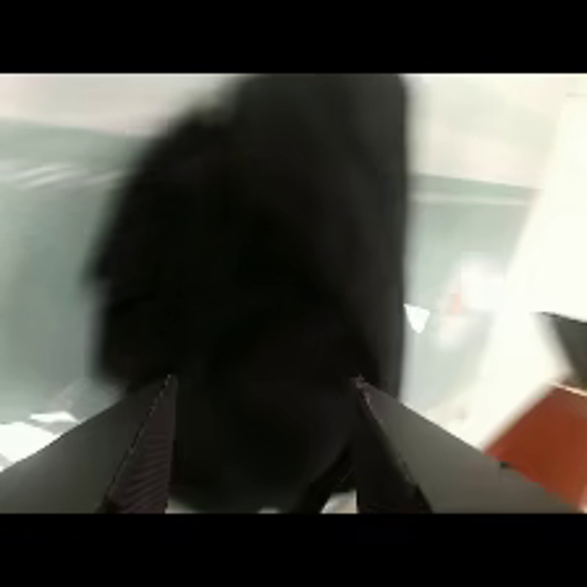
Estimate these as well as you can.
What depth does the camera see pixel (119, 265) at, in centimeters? around 28.7 cm
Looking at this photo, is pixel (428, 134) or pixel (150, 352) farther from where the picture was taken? pixel (428, 134)
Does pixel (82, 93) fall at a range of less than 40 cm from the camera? yes
